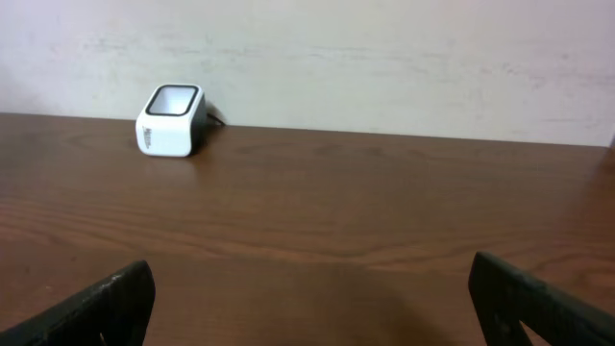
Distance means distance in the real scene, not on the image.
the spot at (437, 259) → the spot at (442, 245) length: 2 cm.
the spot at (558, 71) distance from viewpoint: 52 cm.
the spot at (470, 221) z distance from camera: 38 cm.
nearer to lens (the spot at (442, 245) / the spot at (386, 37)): The spot at (442, 245).
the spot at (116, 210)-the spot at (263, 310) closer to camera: The spot at (263, 310).
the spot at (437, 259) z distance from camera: 32 cm.
